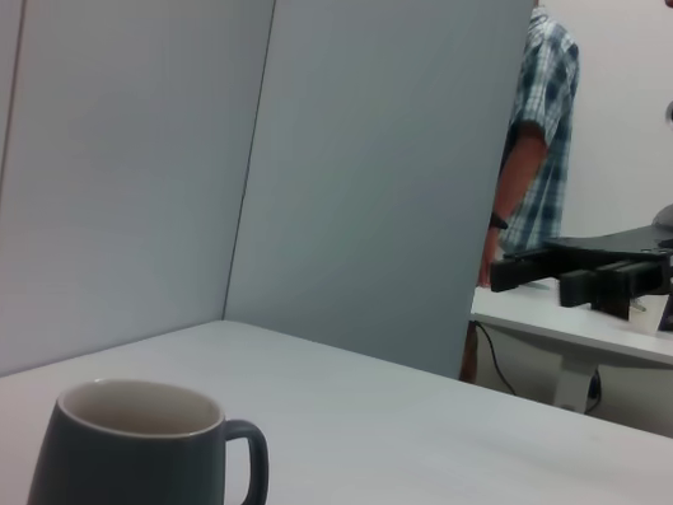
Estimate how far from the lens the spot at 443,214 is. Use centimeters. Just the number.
109

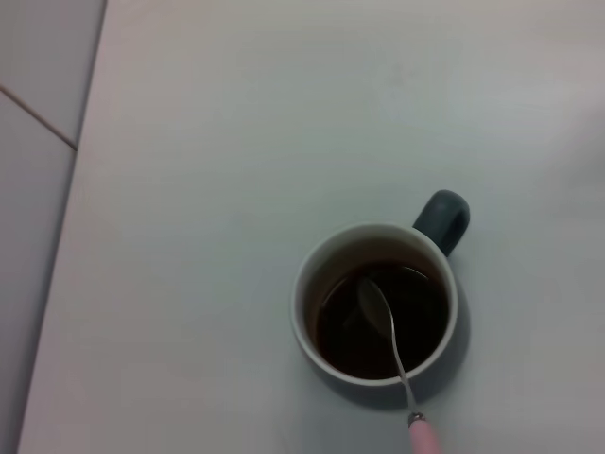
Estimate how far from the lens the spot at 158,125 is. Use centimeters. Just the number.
45

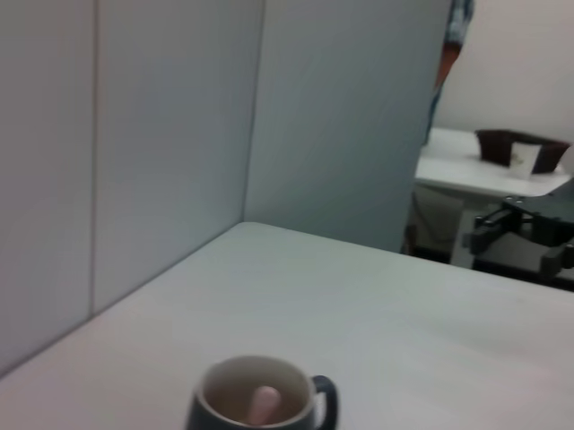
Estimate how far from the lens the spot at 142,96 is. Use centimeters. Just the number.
59

